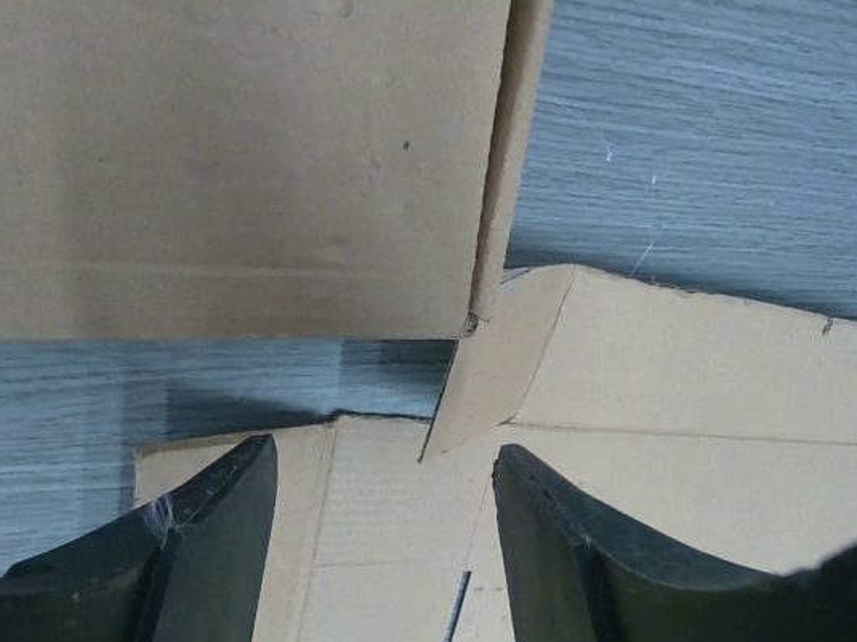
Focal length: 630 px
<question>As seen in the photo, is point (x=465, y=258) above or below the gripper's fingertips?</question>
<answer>above</answer>
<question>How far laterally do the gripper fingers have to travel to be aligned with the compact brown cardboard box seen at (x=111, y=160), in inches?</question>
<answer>left: 1.6</answer>
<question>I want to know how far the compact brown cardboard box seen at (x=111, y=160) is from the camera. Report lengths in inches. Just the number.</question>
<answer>3.8</answer>
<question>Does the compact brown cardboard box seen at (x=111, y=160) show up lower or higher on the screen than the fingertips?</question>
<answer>higher</answer>
